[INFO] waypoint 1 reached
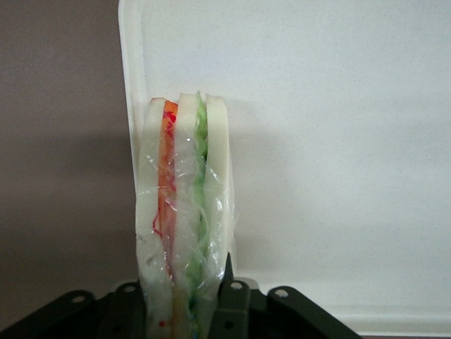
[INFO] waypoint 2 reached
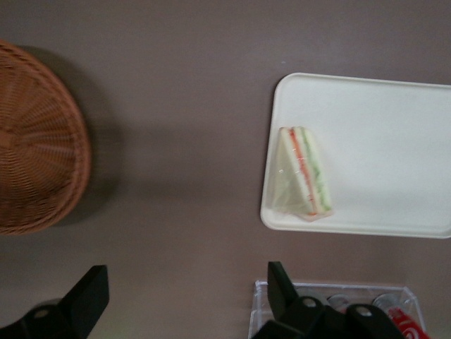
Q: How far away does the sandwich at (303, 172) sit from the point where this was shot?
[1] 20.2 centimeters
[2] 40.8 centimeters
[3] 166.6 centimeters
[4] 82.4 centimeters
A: [2]
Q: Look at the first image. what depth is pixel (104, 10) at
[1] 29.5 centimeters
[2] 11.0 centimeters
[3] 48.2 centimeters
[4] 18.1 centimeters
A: [4]
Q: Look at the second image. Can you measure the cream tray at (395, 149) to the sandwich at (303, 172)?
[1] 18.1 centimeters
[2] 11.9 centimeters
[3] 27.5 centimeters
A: [1]
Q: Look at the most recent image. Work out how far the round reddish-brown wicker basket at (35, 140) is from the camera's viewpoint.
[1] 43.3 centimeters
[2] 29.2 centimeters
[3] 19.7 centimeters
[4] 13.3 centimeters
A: [1]
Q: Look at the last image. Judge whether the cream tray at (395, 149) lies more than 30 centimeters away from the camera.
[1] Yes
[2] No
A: [1]
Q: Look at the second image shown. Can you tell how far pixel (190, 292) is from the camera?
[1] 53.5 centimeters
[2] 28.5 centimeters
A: [1]
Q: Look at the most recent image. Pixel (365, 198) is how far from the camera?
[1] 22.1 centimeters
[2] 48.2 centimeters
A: [2]
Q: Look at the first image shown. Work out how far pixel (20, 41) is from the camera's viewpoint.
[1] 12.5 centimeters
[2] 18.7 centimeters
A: [2]
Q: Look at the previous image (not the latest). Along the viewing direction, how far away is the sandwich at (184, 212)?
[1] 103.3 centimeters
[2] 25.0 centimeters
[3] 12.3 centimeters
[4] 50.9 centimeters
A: [3]
